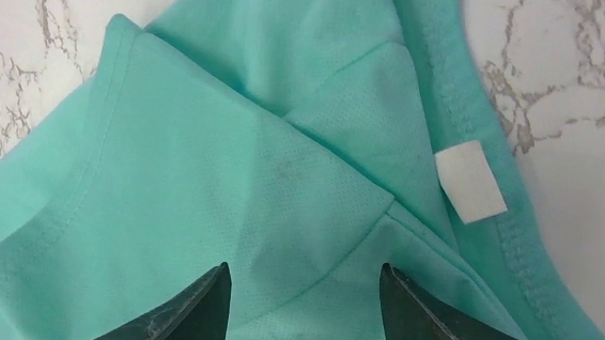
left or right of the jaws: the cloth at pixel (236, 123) Left for the cloth at pixel (236, 123).
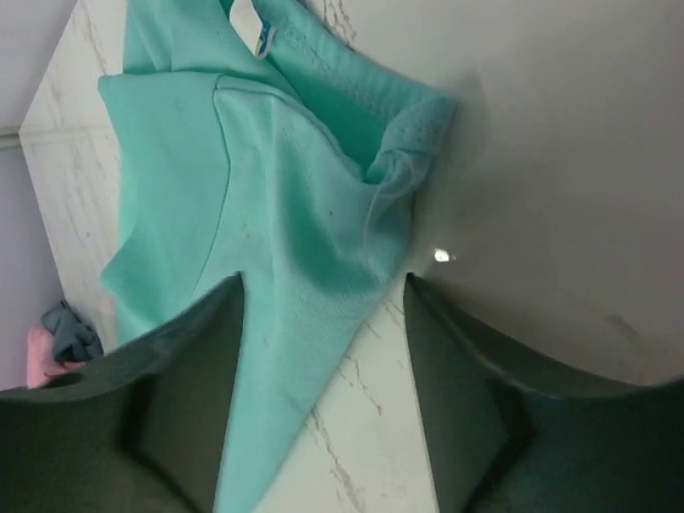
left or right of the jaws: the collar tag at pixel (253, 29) Left for the collar tag at pixel (253, 29).
